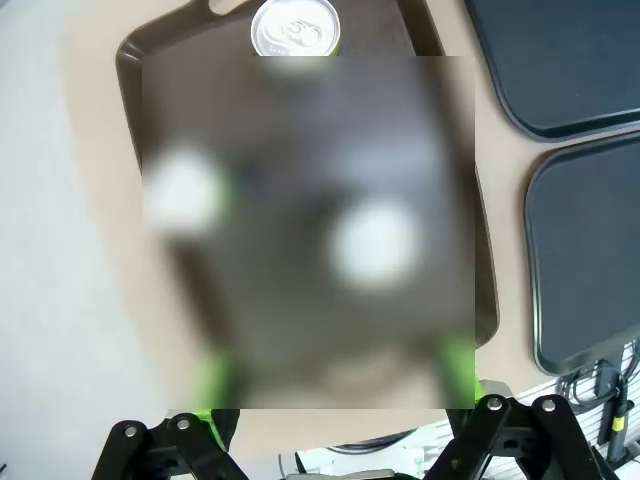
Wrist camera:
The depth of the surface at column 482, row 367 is 36.6 centimeters.
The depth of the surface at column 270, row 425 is 39.6 centimeters.
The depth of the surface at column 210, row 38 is 29.1 centimeters.
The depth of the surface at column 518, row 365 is 36.3 centimeters.
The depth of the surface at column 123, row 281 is 35.5 centimeters.
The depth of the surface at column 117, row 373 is 39.0 centimeters.
